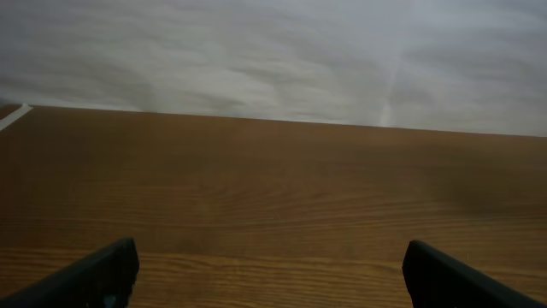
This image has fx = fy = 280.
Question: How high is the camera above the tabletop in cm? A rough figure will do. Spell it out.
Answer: Twenty-six centimetres.

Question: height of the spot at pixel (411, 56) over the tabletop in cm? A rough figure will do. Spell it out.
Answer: Sixteen centimetres.

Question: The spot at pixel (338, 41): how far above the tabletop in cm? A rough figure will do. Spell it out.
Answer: Eighteen centimetres.

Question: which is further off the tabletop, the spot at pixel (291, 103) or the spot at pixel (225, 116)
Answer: The spot at pixel (291, 103).

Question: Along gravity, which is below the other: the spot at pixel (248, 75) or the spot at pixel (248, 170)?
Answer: The spot at pixel (248, 170).

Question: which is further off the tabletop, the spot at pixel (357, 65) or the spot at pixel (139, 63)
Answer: The spot at pixel (357, 65).

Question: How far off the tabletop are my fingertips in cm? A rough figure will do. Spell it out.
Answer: Eighteen centimetres.

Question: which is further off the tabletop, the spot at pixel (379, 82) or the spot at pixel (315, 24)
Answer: The spot at pixel (315, 24).

